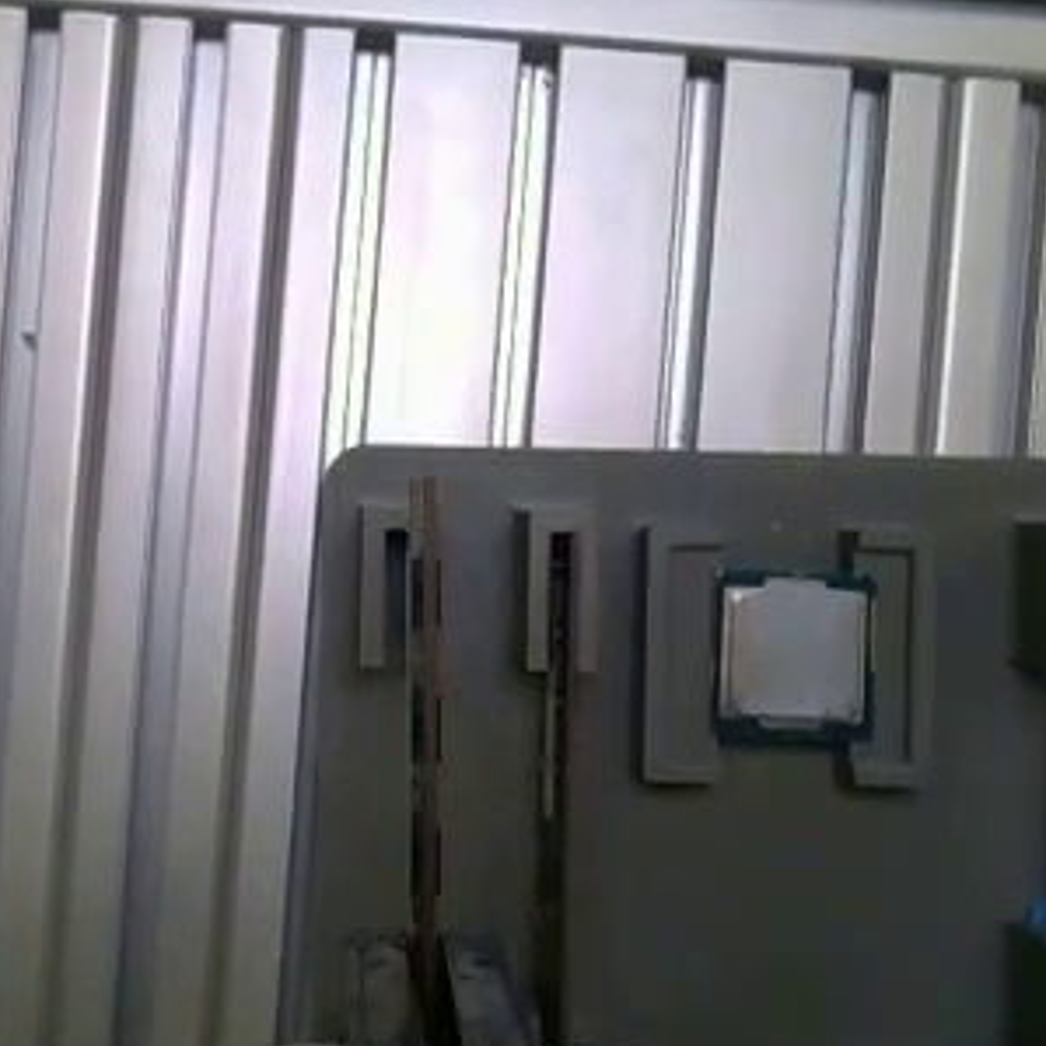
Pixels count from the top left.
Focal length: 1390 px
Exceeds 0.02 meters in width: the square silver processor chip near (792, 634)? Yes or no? yes
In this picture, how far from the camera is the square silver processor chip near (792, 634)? Depth: 0.305 meters.
